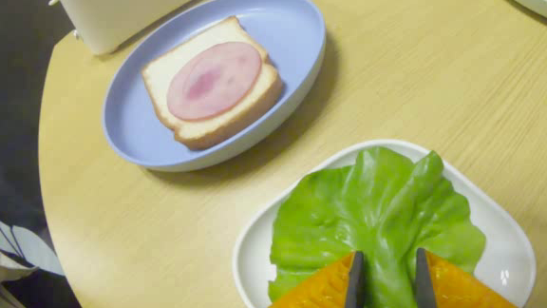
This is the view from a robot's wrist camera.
How far away from the viewer does the leafy greens at pixel (373, 213) sit?

0.150 meters

How far away does the white tray at pixel (510, 260) sit from the point where this was shot?

0.121 meters

is the blue plate at pixel (282, 27) further away than 0.5 meters from cam
Write 1 for yes and 0 for no.

0

distance camera the spot at (268, 46)

0.270 meters

Which would the camera see as farther away: the spot at (382, 217) or the spot at (455, 19)?

the spot at (455, 19)

Give me the depth of the spot at (538, 256).

0.123 meters

